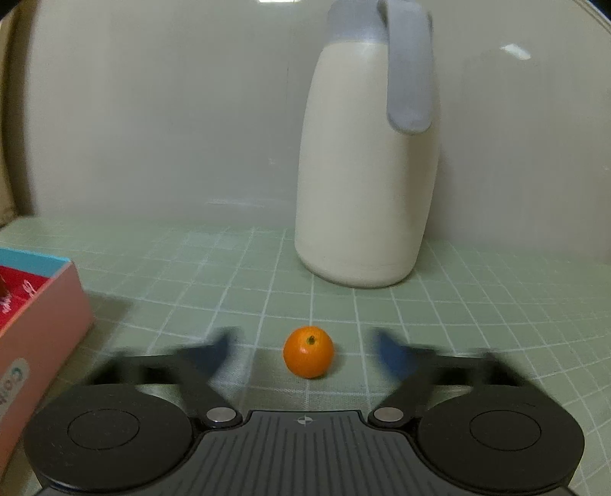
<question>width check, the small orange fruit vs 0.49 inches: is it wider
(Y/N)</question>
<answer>Y</answer>
